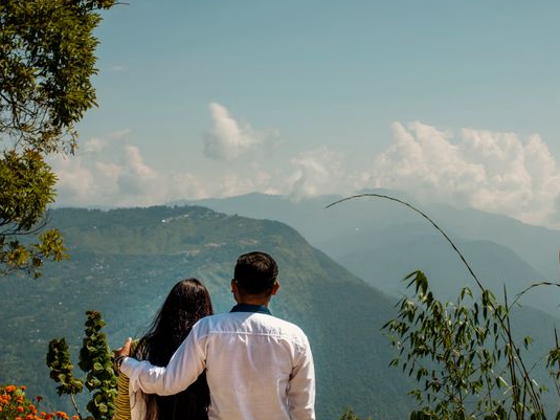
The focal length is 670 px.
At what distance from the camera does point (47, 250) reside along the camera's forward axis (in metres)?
11.6

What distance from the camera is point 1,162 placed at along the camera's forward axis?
37.1 feet

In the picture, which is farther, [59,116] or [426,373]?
[59,116]

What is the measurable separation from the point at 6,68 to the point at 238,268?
9.95 meters

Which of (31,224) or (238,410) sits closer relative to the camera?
(238,410)

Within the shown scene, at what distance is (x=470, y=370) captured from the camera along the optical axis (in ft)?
18.3

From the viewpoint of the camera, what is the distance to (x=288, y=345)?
2.93 meters

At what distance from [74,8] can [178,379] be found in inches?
428

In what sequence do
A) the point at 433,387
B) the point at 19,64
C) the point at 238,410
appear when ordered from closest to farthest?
the point at 238,410
the point at 433,387
the point at 19,64

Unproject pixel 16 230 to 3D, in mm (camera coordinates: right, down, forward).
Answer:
(-4584, 381, 11824)

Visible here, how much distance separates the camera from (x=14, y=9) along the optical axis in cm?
1142

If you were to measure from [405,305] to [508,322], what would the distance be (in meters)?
1.04

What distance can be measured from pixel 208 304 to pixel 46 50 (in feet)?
32.0

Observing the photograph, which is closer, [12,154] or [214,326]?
[214,326]

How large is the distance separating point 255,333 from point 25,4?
1022cm

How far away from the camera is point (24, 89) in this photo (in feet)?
38.6

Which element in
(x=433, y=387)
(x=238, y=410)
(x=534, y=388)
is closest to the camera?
(x=238, y=410)

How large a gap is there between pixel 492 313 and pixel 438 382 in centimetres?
123

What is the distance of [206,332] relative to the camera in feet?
9.59

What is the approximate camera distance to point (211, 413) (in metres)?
2.96

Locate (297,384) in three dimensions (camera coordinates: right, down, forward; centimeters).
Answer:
(8, 78, 295)

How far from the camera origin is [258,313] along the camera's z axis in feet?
9.72

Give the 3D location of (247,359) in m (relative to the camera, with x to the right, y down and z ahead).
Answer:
(-0.14, 0.66, 2.91)
